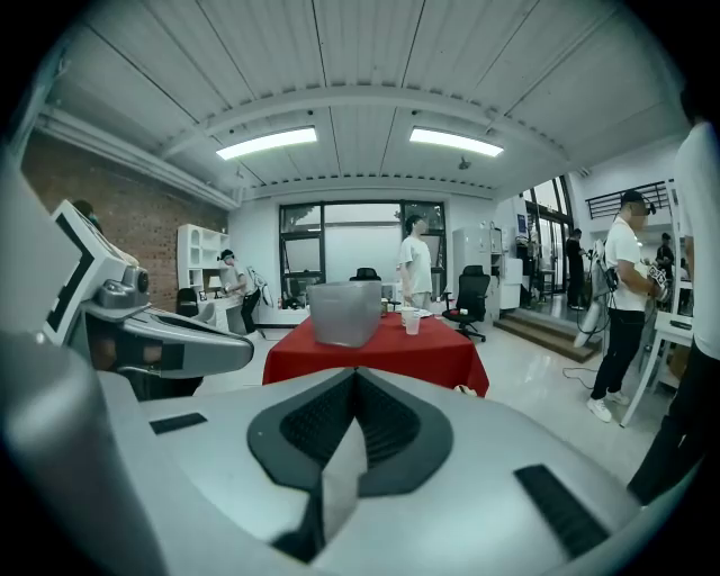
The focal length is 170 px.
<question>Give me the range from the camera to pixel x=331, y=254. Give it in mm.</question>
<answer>Approx. 3384 millimetres.</answer>
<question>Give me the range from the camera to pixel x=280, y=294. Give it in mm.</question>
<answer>Approx. 3291 millimetres.</answer>
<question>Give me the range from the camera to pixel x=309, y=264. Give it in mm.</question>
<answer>Approx. 3440 millimetres.</answer>
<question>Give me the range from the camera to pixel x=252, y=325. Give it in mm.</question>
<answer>Approx. 2674 millimetres.</answer>
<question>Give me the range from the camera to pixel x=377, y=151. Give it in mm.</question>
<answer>Approx. 2123 millimetres.</answer>
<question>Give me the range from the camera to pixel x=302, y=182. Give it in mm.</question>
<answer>Approx. 2867 millimetres.</answer>
